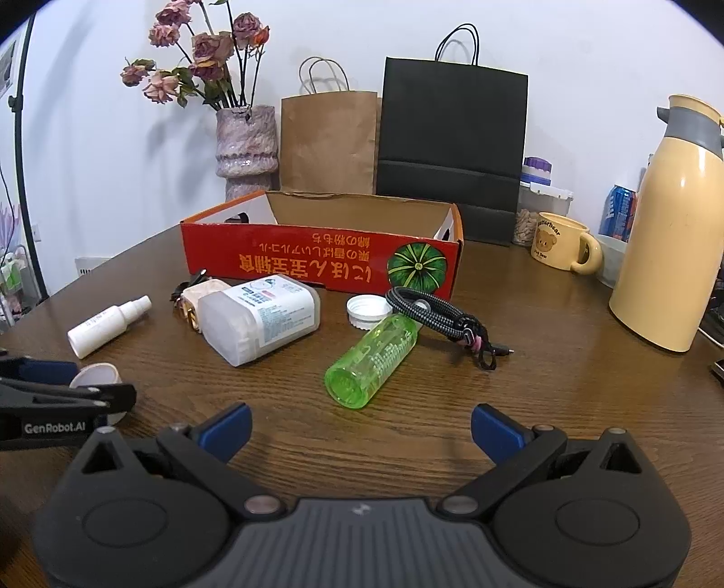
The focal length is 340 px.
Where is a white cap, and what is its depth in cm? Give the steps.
Location: (369, 310)
Opposite edges: (349, 322), (382, 296)
Span in the image = sqrt((382 - 349)^2 + (322 - 296)^2) = 42 px
Physical span ≈ 4.0 cm
Depth = focal length * physical span / span in the image = 340 * 4.0 / 42 = 32.4 cm
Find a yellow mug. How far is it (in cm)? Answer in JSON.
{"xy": [561, 242], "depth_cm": 46.5}
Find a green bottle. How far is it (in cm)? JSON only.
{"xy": [373, 362], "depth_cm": 21.6}
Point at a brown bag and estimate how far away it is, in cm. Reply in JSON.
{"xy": [328, 140], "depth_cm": 58.4}
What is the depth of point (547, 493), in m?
0.054
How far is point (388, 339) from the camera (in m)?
0.237
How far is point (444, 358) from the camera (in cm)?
26.8
